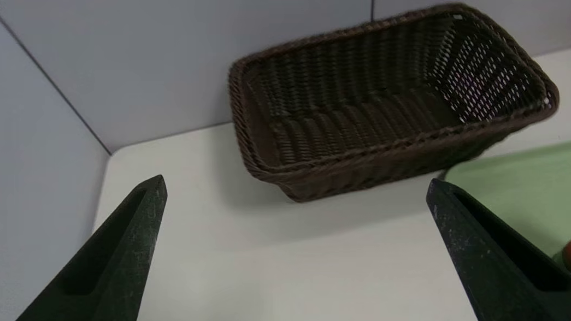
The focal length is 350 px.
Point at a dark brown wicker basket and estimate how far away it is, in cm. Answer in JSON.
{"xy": [376, 101], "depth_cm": 47.3}
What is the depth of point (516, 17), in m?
0.437
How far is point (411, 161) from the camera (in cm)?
36.4
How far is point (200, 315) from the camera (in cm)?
36.4
